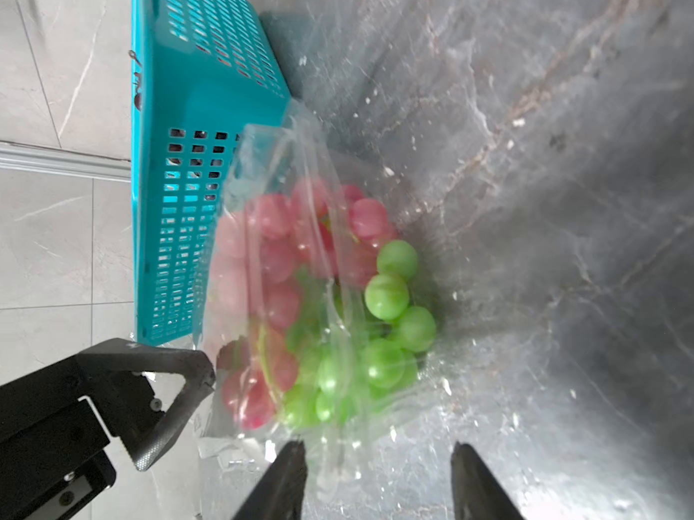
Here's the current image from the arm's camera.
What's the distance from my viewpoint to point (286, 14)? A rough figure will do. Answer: Around 31 cm.
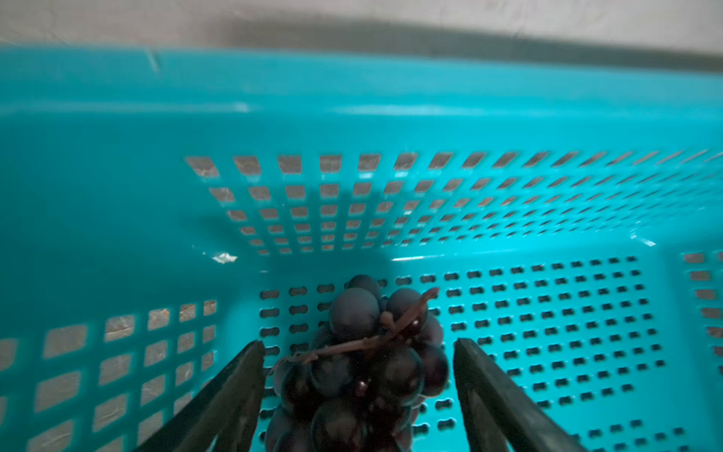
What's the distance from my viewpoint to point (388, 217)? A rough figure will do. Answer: Around 11 cm.
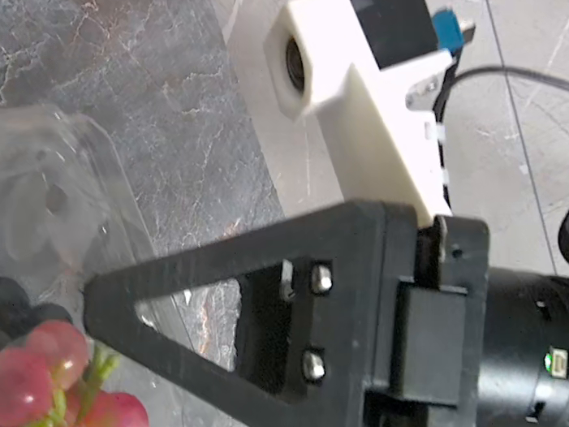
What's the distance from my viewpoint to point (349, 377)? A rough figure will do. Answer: Around 13 cm.
